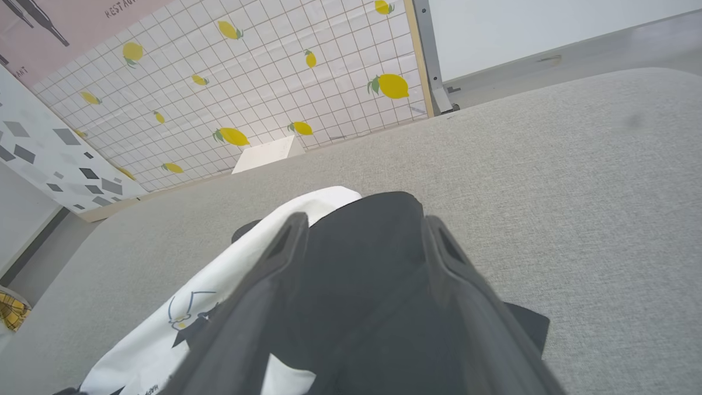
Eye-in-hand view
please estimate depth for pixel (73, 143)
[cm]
107.5 centimetres
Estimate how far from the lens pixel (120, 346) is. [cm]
25.8 centimetres
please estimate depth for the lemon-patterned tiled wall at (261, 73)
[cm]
85.5 centimetres
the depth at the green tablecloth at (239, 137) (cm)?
Not in this picture
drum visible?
No
